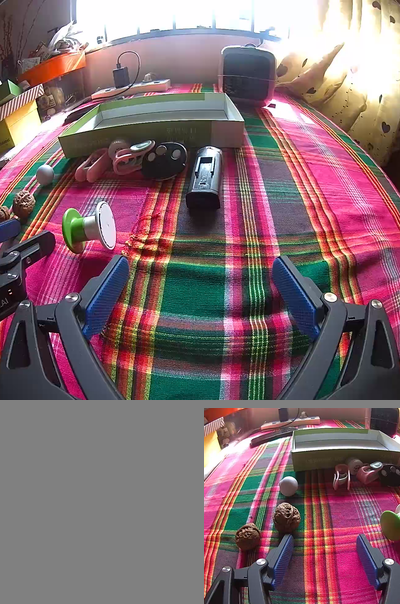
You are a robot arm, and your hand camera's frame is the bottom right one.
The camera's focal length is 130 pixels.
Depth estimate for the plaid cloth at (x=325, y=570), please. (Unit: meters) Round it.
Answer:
0.10m
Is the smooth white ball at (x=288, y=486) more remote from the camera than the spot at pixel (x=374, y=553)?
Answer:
Yes
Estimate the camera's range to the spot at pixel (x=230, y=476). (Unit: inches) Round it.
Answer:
9in
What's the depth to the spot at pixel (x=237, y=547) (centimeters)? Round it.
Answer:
13cm
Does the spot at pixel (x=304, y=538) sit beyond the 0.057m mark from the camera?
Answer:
Yes
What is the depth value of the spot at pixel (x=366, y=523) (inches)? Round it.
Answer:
5in
